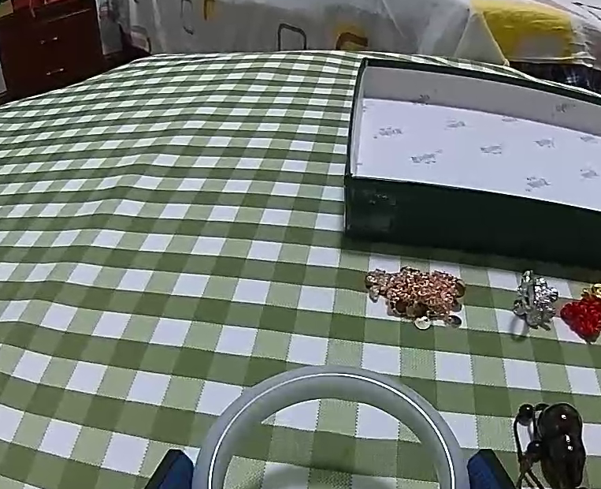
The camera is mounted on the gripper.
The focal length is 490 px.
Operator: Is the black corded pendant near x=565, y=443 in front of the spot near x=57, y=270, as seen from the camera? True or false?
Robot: True.
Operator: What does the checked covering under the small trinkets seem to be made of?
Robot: It seems to be made of woven fabric.
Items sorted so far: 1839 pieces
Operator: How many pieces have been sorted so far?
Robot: 1839 pieces
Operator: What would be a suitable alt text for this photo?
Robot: Small trinkets lie on a checked cloth beside an open box, with part of a gripper in the foreground.
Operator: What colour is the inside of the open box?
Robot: The inside of the open box is white with small grey printed marks.
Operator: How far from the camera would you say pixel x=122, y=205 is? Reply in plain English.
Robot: That's 27.2 cm.
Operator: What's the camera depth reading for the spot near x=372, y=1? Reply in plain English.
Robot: Looks like 67.6 cm.
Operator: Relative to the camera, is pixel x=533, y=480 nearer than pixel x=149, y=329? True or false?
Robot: True.
